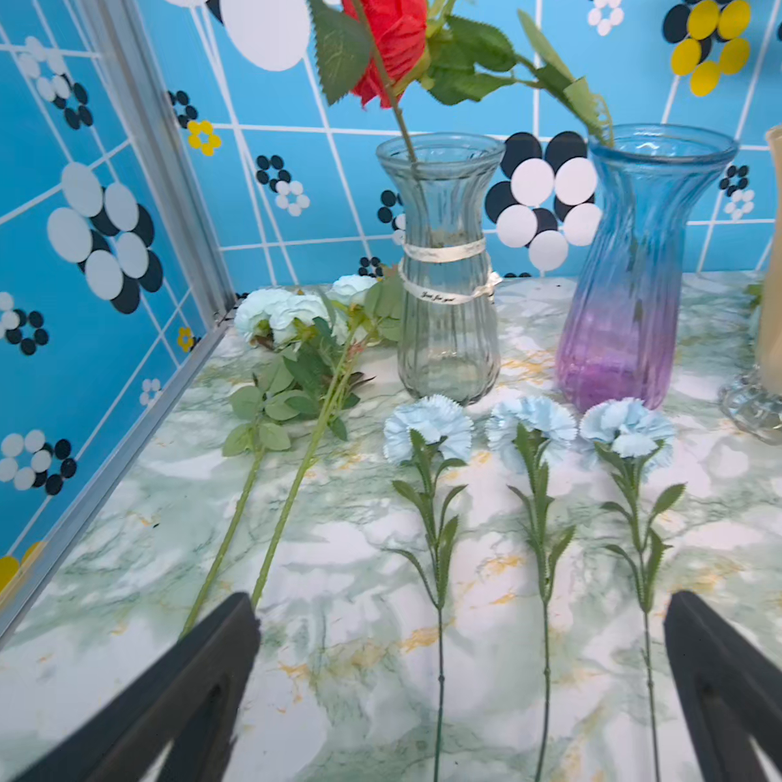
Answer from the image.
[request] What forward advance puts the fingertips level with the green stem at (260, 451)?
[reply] 251 millimeters
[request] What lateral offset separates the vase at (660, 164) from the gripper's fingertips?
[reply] right 134 millimeters
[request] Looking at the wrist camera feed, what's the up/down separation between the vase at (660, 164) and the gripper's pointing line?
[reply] up 70 millimeters
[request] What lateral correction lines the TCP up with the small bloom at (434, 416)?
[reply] left 15 millimeters
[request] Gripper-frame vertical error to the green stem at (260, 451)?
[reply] down 149 millimeters
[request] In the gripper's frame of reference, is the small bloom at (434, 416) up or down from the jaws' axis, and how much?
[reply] down 112 millimeters
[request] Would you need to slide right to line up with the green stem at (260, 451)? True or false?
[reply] false
